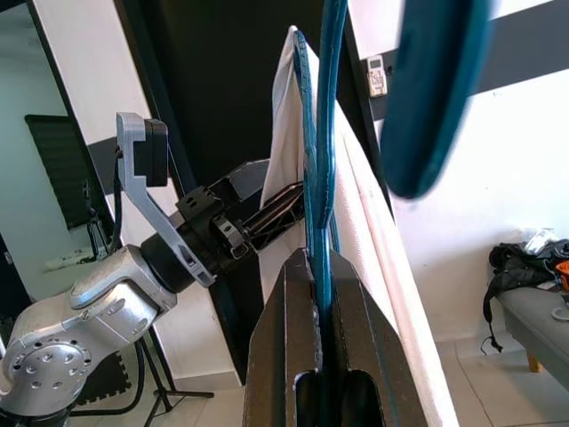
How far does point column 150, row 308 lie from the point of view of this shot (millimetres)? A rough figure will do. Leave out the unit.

252

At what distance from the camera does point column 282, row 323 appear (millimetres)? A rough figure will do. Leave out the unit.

71

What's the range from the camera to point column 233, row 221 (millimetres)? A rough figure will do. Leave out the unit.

226

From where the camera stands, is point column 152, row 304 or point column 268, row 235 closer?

point column 268, row 235

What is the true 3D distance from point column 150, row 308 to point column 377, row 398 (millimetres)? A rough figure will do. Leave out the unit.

224

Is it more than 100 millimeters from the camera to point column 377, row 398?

No

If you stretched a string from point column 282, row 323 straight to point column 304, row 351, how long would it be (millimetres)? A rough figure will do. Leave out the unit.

8

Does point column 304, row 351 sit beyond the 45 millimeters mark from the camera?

Yes

